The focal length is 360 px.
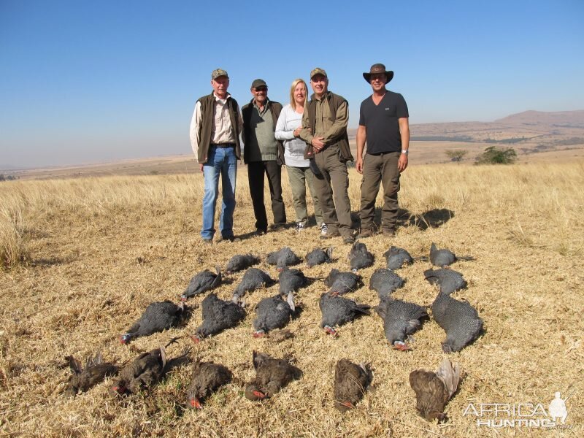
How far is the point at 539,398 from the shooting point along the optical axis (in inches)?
91.0

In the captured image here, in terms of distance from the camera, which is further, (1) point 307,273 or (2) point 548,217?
(2) point 548,217

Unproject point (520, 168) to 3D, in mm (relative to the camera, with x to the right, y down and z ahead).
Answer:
(7784, -1701, 12266)

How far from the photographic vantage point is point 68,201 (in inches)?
368

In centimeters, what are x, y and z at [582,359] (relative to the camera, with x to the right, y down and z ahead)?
(210, 102, 261)

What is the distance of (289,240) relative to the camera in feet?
20.8

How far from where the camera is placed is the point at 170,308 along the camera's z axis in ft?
11.9

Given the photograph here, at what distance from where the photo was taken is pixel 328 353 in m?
2.98

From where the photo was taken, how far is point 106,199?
942 centimetres

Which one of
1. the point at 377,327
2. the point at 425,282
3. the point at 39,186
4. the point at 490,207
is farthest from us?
the point at 39,186

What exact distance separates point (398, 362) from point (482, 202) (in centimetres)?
637

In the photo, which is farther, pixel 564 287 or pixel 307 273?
pixel 307 273

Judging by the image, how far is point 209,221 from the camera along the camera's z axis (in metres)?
6.20

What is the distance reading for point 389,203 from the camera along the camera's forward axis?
596 cm

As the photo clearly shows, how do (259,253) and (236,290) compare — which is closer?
(236,290)

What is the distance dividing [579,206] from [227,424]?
7358 mm

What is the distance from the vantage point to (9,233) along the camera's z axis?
5.39m

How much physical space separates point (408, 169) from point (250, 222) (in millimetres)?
9713

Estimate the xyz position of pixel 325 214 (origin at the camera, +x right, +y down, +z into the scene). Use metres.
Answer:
(0.58, -0.08, 6.20)

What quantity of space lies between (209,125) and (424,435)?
515 centimetres

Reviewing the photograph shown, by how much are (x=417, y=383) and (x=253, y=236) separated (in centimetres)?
469

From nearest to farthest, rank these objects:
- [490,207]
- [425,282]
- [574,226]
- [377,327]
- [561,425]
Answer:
[561,425]
[377,327]
[425,282]
[574,226]
[490,207]

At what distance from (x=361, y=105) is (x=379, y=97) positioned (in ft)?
1.07
